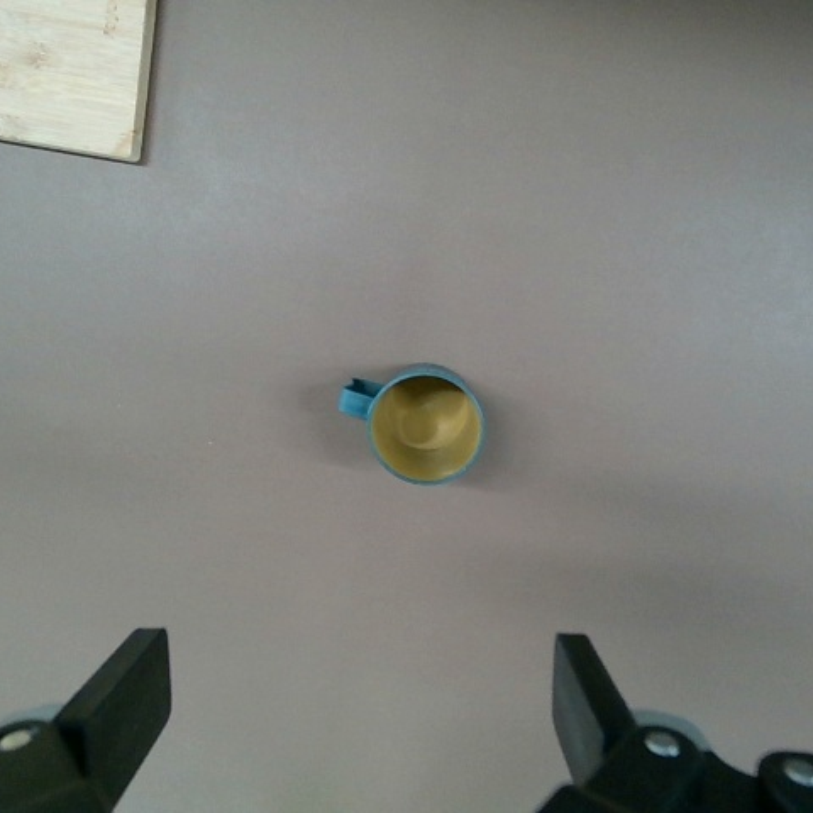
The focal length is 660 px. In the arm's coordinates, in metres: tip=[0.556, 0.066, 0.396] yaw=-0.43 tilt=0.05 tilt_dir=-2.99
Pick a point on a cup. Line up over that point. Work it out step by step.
Cup: at (424, 415)
Where the gripper would land: (411, 413)
Error right in the image: about 0.012 m
Error up in the image: about -0.001 m
Image right, in the arm's axes = (cos(yaw), sin(yaw)) = (cos(-0.43), sin(-0.43)) = (0.909, -0.417)
Image up, in the arm's axes = (-sin(yaw), cos(yaw)) = (0.417, 0.909)
Move = error right * image right + error up * image up = 0.012 * (0.909, -0.417) + (-0.001) * (0.417, 0.909) = (0.010, -0.006) m
Goal = tip + move = (0.556, 0.066) + (0.010, -0.006) = (0.566, 0.060) m
Distance to move = sqrt(0.010^2 + (-0.006)^2) = 0.012 m
Lined up before the move (within 0.02 m)? 0.012 < 0.02, so yes
